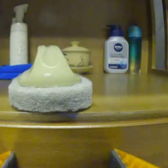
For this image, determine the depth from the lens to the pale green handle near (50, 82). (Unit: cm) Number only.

13.8

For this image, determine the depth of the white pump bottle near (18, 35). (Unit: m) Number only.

0.401

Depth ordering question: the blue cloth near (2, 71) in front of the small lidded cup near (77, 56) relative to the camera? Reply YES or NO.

YES

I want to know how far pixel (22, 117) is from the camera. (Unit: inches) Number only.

5.2

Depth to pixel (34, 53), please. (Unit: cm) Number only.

45.8

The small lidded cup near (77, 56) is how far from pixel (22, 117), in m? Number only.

0.284

